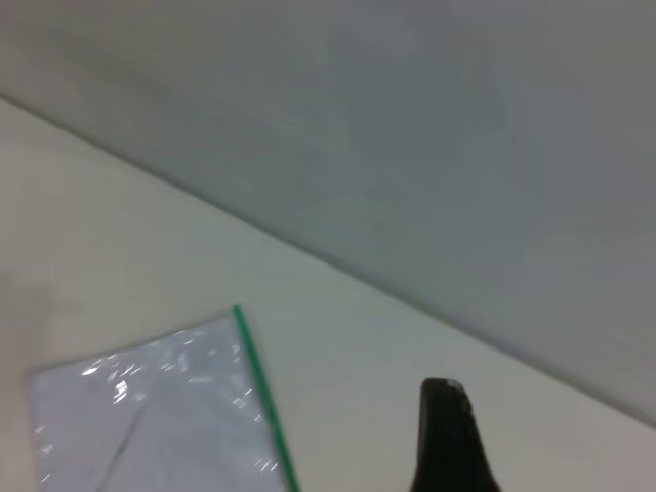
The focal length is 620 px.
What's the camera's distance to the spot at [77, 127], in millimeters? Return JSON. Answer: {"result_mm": 827}
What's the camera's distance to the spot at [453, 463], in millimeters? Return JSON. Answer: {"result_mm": 93}
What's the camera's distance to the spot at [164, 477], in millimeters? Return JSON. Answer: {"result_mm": 616}
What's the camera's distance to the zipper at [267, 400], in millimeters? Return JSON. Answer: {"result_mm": 677}
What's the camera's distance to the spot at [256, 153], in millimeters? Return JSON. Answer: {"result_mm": 668}
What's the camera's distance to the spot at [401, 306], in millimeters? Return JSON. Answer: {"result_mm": 776}
